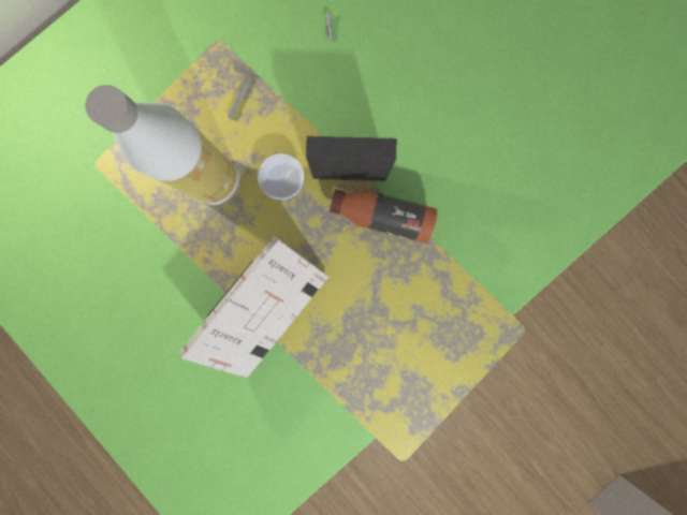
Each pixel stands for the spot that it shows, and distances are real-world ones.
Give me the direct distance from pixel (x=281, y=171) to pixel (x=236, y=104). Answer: 10.6 cm.
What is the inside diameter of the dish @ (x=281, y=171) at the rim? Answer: 5.4 cm.
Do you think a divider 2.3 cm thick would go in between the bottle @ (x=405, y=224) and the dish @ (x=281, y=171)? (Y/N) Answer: Y.
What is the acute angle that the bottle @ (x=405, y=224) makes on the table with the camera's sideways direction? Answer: 15 degrees.
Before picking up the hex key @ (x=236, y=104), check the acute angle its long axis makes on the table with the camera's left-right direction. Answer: 66 degrees.
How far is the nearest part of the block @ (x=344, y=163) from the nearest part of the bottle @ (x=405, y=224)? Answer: 1.8 cm.
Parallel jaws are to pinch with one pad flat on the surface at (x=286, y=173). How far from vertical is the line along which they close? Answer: 0 degrees.
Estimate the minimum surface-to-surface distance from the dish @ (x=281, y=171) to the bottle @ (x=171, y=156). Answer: 3.0 cm.
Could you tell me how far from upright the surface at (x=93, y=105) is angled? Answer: 90 degrees.
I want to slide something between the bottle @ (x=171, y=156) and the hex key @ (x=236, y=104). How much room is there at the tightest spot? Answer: 5.1 cm.
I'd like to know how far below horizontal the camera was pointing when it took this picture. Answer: 88 degrees.
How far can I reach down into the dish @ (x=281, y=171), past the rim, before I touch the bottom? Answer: 1.8 cm.
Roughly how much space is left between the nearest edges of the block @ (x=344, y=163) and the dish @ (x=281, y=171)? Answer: 1.0 cm.
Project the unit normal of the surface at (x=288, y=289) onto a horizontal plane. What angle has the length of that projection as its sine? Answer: 44 degrees.
